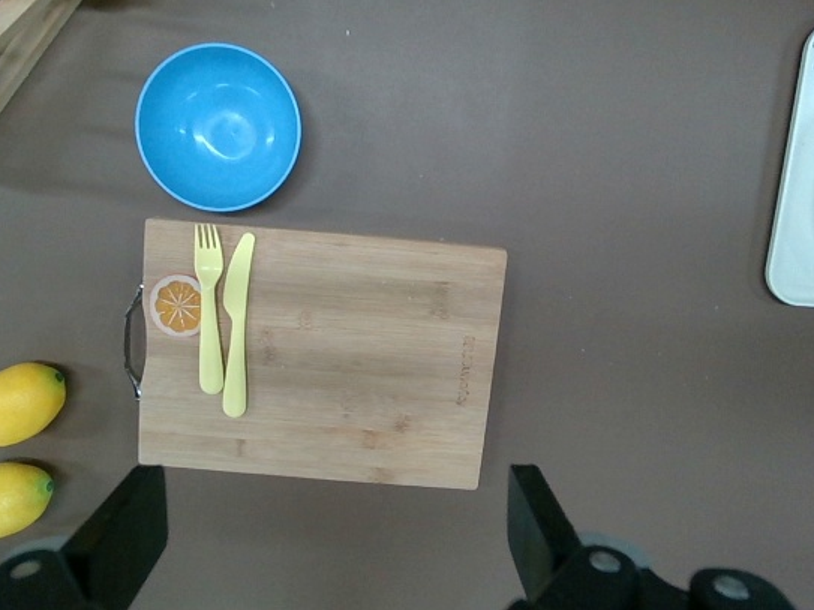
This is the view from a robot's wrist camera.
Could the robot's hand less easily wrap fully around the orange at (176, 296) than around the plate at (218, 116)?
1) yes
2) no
2
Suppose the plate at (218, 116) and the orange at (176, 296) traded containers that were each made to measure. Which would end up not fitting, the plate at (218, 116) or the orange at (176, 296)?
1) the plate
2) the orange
1
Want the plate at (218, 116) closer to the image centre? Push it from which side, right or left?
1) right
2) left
2
